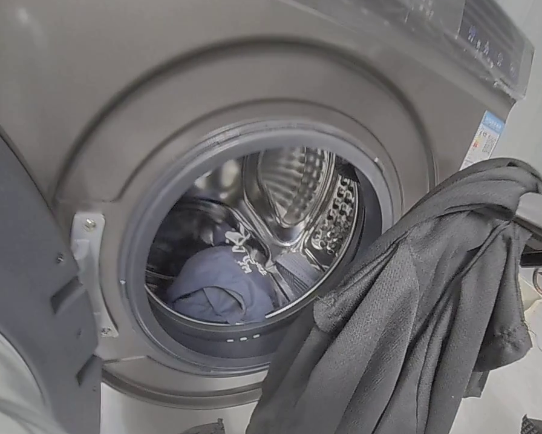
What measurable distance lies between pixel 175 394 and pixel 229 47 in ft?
1.294

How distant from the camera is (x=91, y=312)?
24.2 cm

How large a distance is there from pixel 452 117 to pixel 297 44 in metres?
0.215

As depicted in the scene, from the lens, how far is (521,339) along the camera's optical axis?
0.140 meters

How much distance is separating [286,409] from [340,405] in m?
0.047

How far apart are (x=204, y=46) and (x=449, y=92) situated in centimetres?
26.4

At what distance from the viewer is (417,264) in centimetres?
16.3

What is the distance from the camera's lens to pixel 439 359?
16.6 centimetres

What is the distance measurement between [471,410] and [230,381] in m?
0.773

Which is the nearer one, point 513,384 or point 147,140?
point 147,140

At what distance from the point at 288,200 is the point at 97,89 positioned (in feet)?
1.674

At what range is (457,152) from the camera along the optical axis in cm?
36.7

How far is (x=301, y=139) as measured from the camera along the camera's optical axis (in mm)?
288

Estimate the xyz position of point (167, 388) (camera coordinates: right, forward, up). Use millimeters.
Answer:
(-143, 371, -209)

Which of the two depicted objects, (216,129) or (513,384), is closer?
(216,129)

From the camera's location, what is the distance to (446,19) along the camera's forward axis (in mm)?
260

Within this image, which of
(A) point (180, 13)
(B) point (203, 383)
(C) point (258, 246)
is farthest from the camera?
(C) point (258, 246)

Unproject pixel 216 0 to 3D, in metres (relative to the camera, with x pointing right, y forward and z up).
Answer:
(-0.046, 0.210, 0.152)

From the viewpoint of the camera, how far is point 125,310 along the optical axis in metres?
0.302

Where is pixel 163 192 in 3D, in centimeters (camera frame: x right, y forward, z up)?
(-8.9, 26.7, 2.1)

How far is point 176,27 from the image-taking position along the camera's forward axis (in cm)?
21.2

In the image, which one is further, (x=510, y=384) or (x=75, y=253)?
(x=510, y=384)

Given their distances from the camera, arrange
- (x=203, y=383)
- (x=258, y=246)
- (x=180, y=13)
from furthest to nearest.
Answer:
(x=258, y=246)
(x=203, y=383)
(x=180, y=13)
